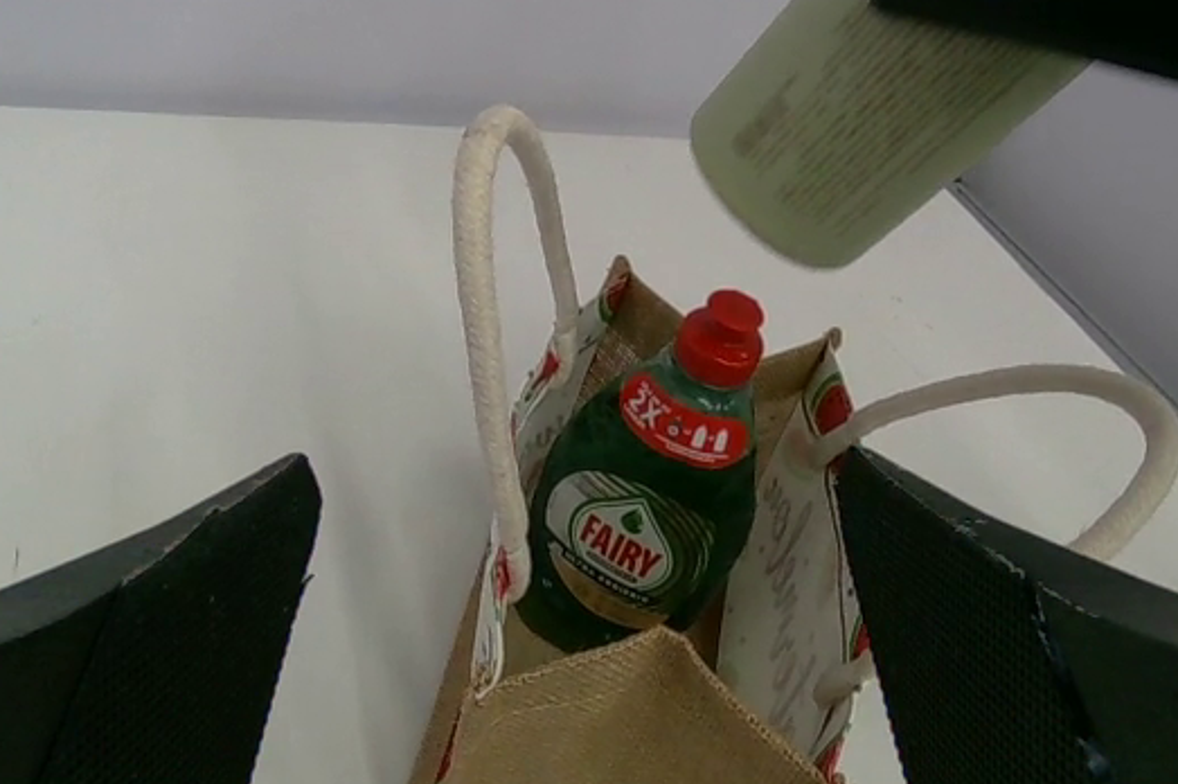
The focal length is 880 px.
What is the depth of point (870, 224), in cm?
24.9
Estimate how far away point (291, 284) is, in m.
0.533
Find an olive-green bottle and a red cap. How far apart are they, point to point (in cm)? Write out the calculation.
Olive-green bottle: pixel (640, 510), depth ≈ 34.2 cm
Red cap: pixel (717, 345), depth ≈ 30.6 cm
Gap in the image plane ≈ 6.7 cm
Depth gap = 34.2 - 30.6 = 3.6 cm
Total distance = √(gap in the image plane² + depth gap²) = √(6.7² + 3.6²) = 7.6 cm
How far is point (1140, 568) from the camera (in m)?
0.549
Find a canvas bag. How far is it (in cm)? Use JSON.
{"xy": [616, 773], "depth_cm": 28.1}
